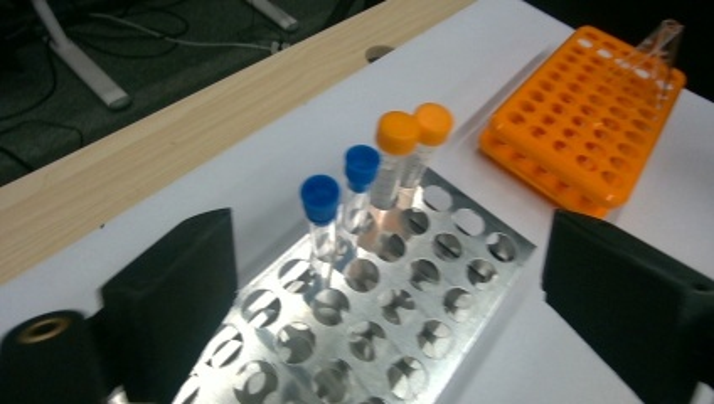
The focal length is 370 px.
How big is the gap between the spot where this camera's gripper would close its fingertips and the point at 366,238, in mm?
90

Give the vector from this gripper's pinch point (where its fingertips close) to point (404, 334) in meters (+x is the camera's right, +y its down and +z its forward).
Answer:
(0.013, 0.058, 0.064)

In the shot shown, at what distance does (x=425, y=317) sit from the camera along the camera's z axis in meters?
0.182

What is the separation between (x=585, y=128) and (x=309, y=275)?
0.929 ft

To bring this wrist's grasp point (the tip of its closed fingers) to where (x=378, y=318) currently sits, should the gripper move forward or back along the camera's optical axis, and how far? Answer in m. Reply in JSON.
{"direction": "forward", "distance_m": 0.066}

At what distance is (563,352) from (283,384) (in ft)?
0.681

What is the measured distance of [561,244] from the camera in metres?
0.083

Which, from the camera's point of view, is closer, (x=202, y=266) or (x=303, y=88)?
(x=202, y=266)

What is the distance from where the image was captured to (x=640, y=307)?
65 millimetres

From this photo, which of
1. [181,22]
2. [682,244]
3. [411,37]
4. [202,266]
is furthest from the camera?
[181,22]

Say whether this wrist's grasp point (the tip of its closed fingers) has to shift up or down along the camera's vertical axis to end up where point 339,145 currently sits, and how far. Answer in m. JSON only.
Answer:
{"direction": "up", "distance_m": 0.058}

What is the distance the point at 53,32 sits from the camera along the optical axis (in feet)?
3.988

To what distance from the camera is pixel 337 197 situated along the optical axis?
0.147 meters

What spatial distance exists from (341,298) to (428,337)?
0.153 feet

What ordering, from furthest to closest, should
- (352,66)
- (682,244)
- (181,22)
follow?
(181,22) → (352,66) → (682,244)

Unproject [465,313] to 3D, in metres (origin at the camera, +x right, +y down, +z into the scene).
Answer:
(0.057, 0.058, 0.187)

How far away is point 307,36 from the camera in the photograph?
60.68 inches

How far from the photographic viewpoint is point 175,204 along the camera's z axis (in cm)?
27.8

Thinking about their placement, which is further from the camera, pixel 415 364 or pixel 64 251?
pixel 64 251

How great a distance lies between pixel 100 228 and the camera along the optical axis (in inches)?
10.20

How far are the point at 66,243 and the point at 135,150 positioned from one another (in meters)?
0.096

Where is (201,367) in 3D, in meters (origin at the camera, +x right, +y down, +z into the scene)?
(-0.066, 0.071, 0.155)

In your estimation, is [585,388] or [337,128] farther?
[337,128]

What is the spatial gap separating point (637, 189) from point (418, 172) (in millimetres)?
282

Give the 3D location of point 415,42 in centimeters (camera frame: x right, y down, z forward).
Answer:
(7.2, -19.1, 43.8)

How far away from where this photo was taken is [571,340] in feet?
0.863

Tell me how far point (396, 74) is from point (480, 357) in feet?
0.959
